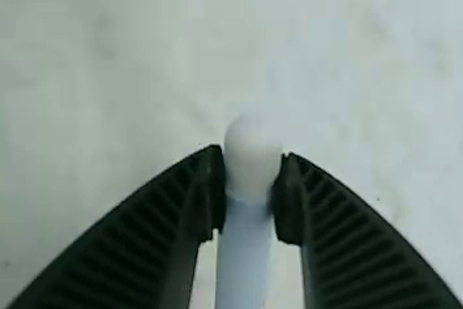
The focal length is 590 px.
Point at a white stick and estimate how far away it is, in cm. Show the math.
Pixel: (253, 150)
Endpoints: (218, 264), (268, 267)
Size in pixels = √((268 - 218)² + (267 - 264)²) = 50 px
Physical size ≈ 1.2 cm
Depth = focal length · physical size / size in pixels = 590 · 1.2 / 50 = 14.2 cm
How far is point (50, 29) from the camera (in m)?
0.21
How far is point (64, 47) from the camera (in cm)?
21.6
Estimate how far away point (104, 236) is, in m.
0.10
